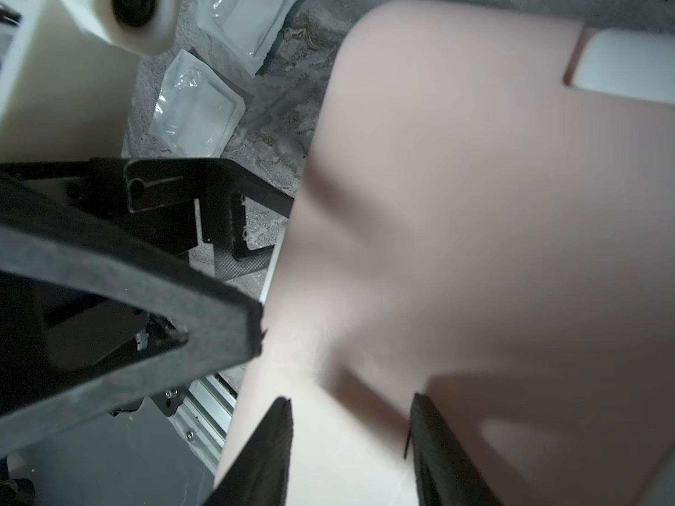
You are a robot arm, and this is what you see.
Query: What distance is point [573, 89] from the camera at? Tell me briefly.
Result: From where the picture was taken, point [573, 89] is about 2.8 inches away.
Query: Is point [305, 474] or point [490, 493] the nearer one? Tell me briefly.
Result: Of the two, point [305, 474] and point [490, 493], the one nearest the camera is point [490, 493].
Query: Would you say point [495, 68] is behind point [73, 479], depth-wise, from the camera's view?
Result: no
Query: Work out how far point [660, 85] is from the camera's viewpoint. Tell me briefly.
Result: Relative to the camera, point [660, 85] sits at a depth of 2.5 inches.
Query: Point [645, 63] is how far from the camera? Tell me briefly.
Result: Looking through the camera, point [645, 63] is about 2.5 inches away.
